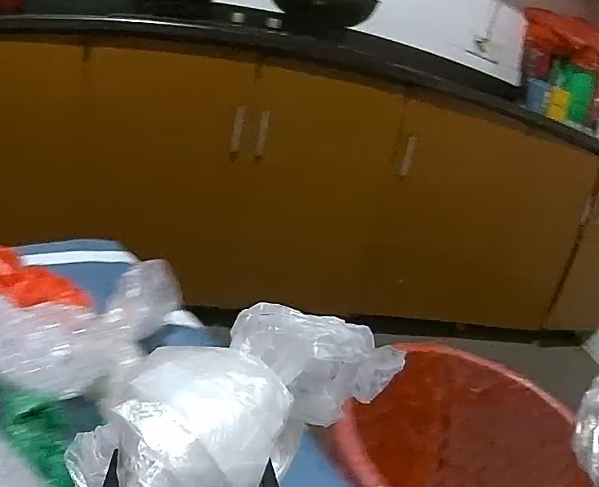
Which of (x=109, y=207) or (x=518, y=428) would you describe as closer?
(x=518, y=428)

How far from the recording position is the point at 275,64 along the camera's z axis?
110.4 centimetres

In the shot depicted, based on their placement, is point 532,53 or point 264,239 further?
point 532,53

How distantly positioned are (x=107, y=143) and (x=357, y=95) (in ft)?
1.950

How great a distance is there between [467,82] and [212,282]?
1301 mm

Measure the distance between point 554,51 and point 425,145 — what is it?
97.0 centimetres

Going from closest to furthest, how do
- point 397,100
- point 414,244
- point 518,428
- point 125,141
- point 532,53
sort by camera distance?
point 518,428, point 125,141, point 397,100, point 414,244, point 532,53

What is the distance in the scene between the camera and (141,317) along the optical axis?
1.140 ft

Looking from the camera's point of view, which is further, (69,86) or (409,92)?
(409,92)

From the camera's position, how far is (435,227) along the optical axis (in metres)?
1.393

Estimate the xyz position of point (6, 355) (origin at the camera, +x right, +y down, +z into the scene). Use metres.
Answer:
(-0.152, 0.055, 0.226)

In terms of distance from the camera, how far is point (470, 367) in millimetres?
491

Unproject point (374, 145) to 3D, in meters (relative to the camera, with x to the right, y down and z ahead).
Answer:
(0.193, -0.247, 1.248)

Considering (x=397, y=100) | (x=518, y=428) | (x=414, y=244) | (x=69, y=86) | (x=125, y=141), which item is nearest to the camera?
(x=518, y=428)

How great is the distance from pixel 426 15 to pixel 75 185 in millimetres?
1391

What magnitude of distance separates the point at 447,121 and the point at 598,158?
0.632 metres

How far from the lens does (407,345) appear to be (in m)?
0.479

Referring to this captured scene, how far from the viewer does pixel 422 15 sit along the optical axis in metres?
1.715

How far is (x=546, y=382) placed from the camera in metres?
1.501

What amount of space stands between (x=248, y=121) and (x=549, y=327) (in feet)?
4.271

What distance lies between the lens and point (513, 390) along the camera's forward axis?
1.563 ft

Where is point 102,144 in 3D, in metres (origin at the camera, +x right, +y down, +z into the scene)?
(-0.431, -0.237, 1.064)

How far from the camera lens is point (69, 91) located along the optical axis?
99.5 centimetres
